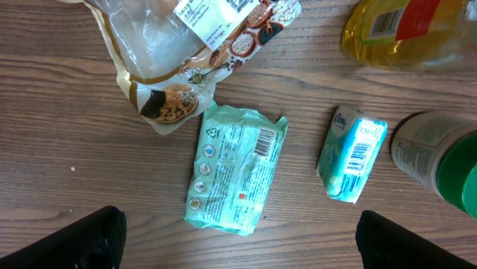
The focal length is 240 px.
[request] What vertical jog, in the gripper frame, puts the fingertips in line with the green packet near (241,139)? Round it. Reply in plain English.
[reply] It's 3 centimeters down in the gripper's frame.
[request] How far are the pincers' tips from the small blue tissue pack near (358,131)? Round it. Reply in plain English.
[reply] Looks like 14 centimeters.
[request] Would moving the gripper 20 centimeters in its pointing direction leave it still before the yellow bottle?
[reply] nope
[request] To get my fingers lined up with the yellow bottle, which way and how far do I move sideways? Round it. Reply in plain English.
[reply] Close to 9 centimeters right.
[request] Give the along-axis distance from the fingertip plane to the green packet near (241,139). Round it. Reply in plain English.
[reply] 12 centimeters more.
